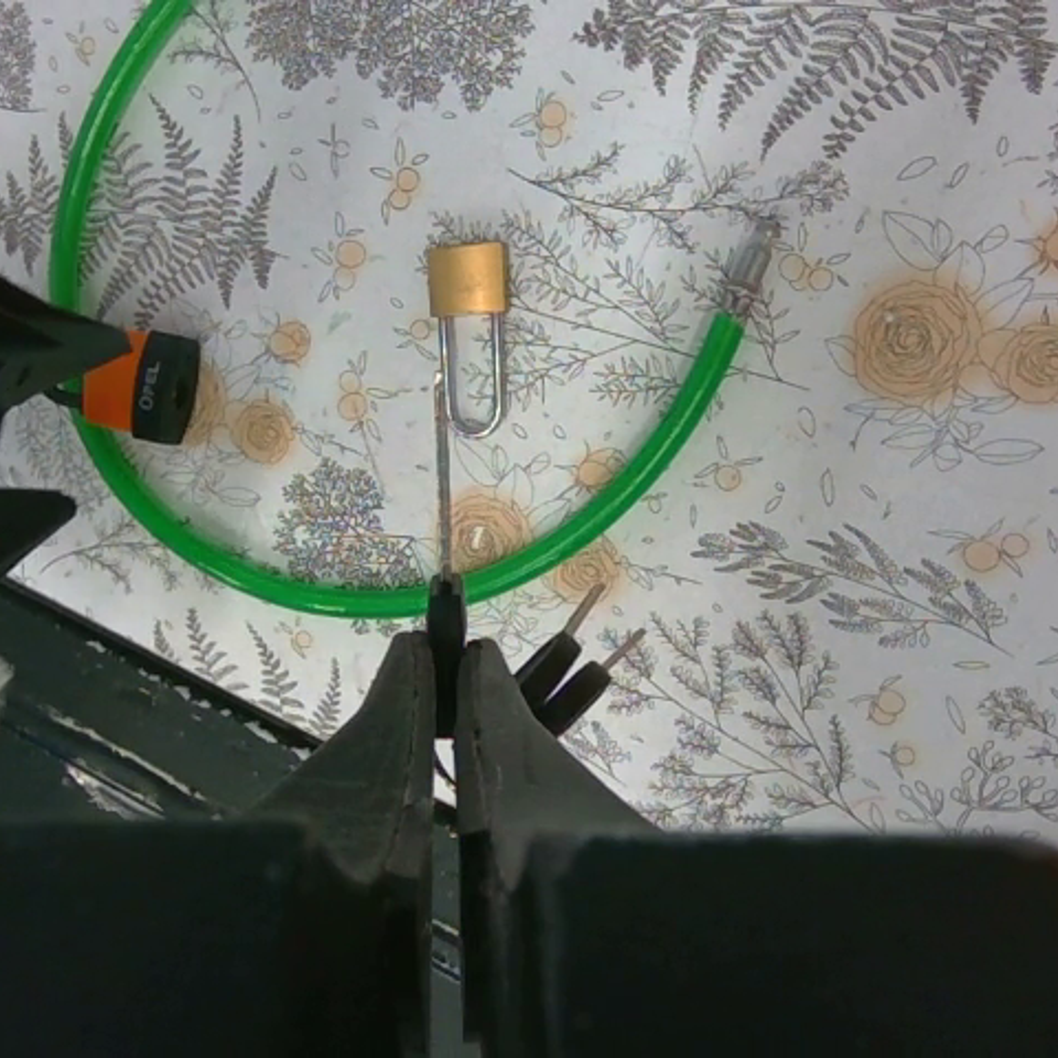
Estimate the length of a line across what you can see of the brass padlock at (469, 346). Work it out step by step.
Physical size: about 7.3 cm
Edge pixels: (465, 246), (473, 438)
Size in the image = sqrt((473 - 465)^2 + (438 - 246)^2) = 192 px
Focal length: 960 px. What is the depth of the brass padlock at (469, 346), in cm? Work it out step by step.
Distance from the camera = focal length * physical size / size in the image = 960 * 7.3 / 192 = 36.5 cm
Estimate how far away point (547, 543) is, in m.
0.37
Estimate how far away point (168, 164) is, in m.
0.41
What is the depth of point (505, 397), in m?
0.37
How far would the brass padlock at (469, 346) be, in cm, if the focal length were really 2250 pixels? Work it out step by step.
Distance from the camera = focal length * physical size / size in the image = 2250 * 7.3 / 192 = 85.5 cm
